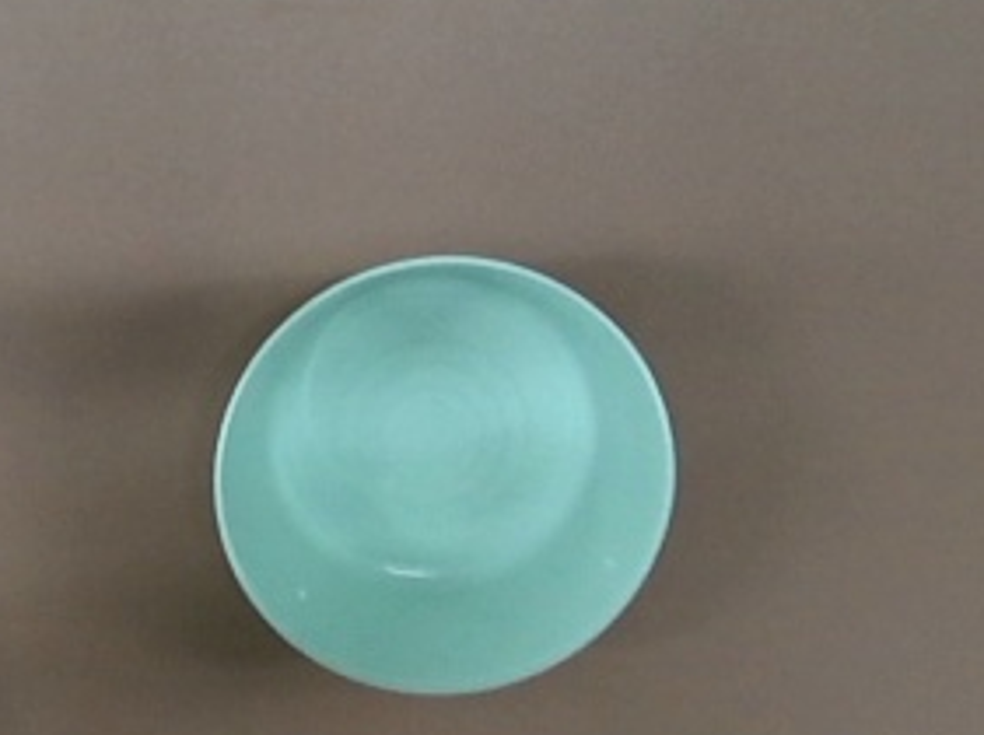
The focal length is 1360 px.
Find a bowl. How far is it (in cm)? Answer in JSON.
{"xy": [442, 467], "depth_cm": 40.6}
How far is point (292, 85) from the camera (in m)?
0.369
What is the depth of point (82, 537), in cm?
41.2
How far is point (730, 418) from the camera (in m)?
0.400
